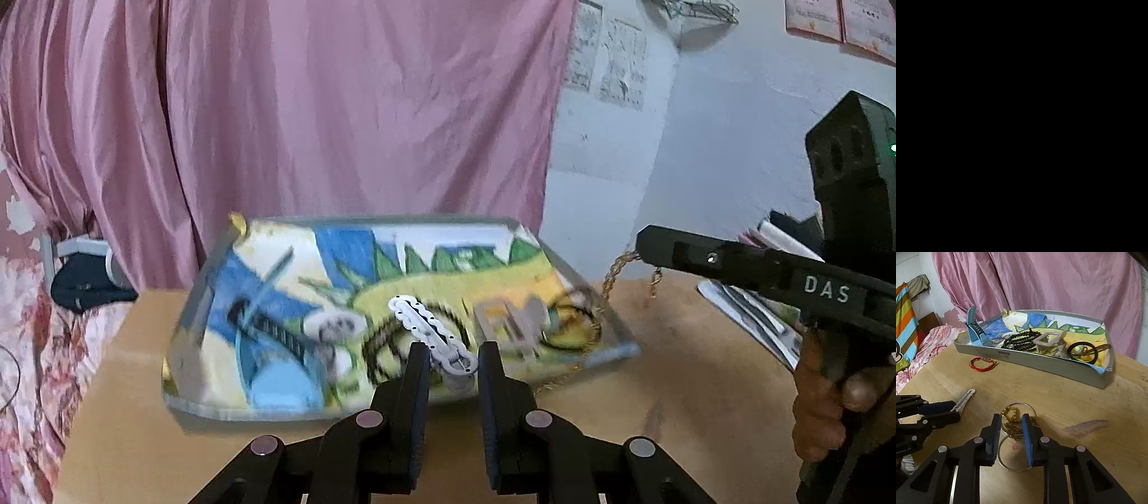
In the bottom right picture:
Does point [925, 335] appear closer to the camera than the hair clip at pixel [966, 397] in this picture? No.
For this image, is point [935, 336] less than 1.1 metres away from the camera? No.
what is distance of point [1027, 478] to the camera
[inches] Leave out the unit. 3.4
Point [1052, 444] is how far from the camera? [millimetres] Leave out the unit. 71
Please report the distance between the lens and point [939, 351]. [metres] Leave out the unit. 1.106
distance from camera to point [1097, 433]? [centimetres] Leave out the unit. 10.5
